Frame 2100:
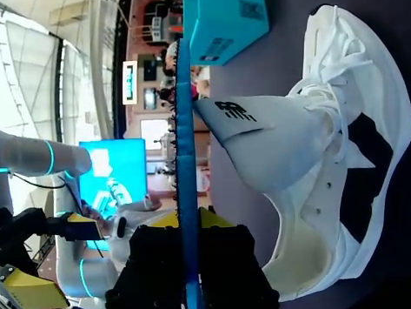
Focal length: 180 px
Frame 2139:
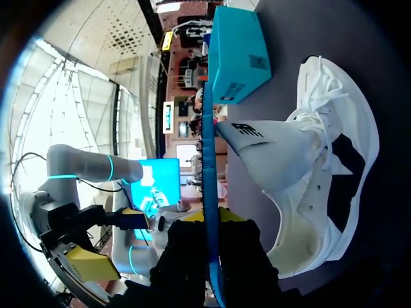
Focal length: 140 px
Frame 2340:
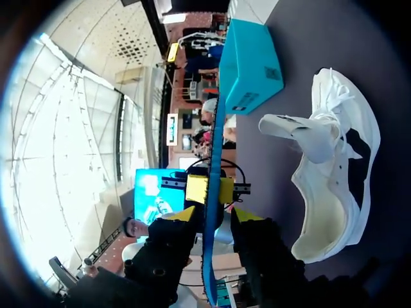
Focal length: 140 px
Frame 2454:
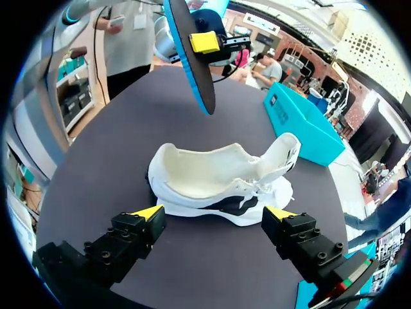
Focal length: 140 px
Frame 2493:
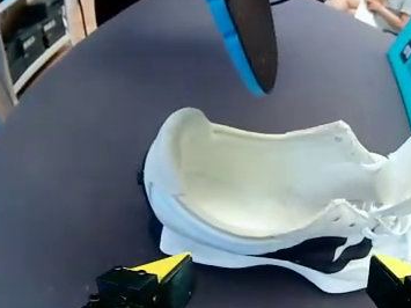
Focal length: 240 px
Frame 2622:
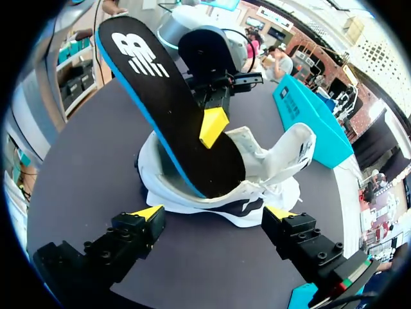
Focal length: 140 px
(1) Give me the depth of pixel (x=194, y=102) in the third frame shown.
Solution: 622 cm, roughly.
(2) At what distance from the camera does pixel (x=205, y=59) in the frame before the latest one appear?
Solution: The depth is 36 cm.
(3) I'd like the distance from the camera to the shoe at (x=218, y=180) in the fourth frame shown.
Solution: Approximately 22 cm.
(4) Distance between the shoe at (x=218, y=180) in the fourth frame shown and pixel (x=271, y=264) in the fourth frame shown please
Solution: I get 21 cm.
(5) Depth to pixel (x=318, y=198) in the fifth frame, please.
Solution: Maybe 17 cm.
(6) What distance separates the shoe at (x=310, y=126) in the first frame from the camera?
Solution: The camera is 9 cm from the shoe at (x=310, y=126) in the first frame.
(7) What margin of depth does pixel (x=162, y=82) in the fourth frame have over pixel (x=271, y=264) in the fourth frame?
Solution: Approximately 32 cm.
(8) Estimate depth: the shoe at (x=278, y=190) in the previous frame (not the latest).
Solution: That's 18 cm.
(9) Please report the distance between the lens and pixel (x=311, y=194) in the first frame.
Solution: Its depth is about 10 cm.
